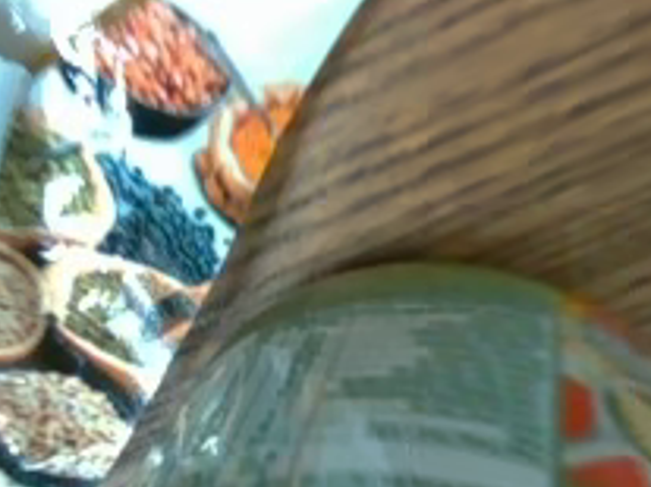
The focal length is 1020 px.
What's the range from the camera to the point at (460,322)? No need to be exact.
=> 0.10 metres
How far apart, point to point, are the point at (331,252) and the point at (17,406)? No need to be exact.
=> 0.04 metres
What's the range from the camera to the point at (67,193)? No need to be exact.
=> 0.11 metres
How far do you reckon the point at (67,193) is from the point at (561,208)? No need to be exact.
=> 0.05 metres
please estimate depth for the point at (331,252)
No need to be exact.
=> 0.12 metres
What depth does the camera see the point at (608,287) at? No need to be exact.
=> 0.12 metres
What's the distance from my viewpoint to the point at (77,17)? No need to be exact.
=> 0.11 metres
